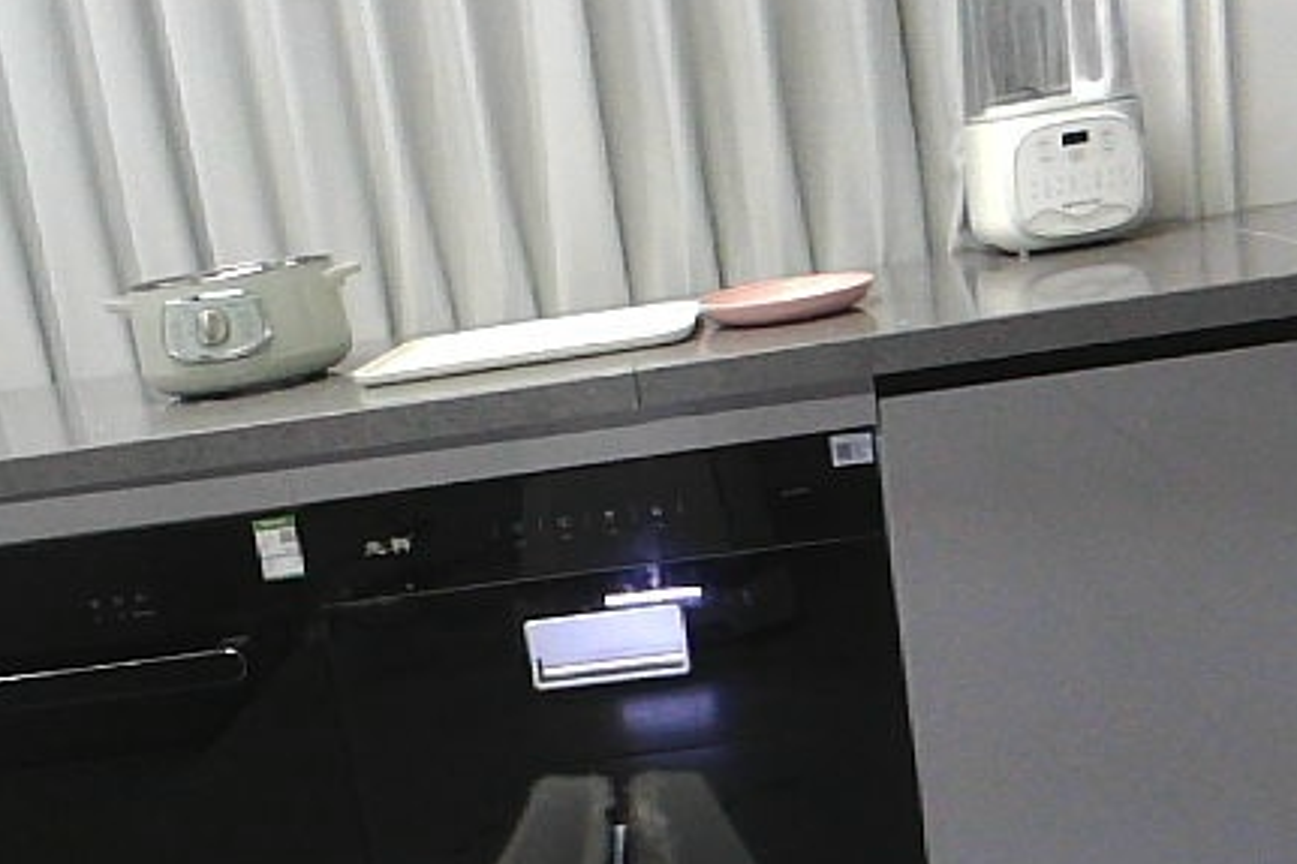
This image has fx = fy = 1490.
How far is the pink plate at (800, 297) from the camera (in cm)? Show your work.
Physical span ≈ 17.7 cm
Endpoints: (702, 310), (869, 288)
Span in the image = √((869 - 702)² + (310 - 288)²) = 168 px
Distance = focal length × physical span / span in the image = 1490 × 17.7 / 168 = 157.0 cm
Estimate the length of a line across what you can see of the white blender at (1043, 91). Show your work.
Physical span ≈ 21.2 cm
Endpoints: (966, 101), (1130, 81)
Span in the image = √((1130 - 966)² + (101 - 81)²) = 165 px
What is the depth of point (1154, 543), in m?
1.434
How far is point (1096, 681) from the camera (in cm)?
147.9
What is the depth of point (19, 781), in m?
1.604
